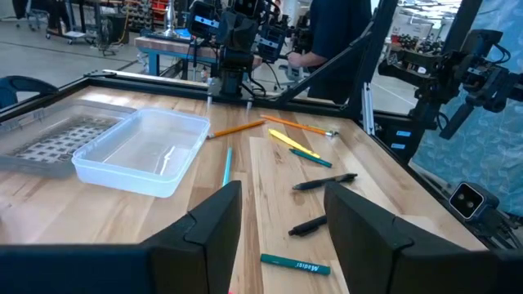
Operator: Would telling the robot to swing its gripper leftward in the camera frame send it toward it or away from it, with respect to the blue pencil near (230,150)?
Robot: toward it
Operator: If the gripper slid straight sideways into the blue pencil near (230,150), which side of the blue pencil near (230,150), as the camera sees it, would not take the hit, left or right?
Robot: left
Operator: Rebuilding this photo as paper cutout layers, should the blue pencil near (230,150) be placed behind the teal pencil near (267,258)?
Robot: yes
